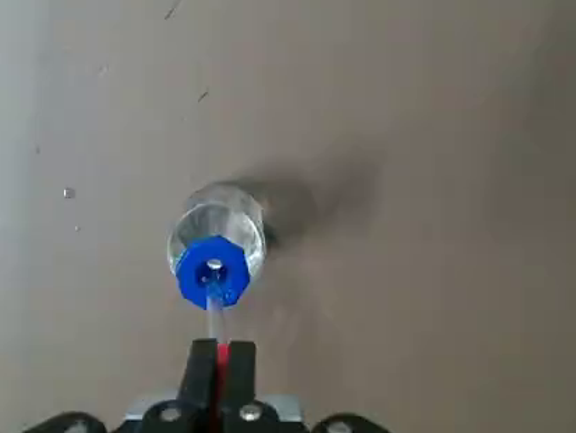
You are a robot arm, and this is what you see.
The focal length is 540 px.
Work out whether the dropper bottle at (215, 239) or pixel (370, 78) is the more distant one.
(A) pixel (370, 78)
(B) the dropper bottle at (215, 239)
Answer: A
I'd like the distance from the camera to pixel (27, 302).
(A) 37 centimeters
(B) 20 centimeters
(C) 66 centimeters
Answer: A
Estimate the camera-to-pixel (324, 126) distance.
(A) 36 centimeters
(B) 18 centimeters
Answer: A
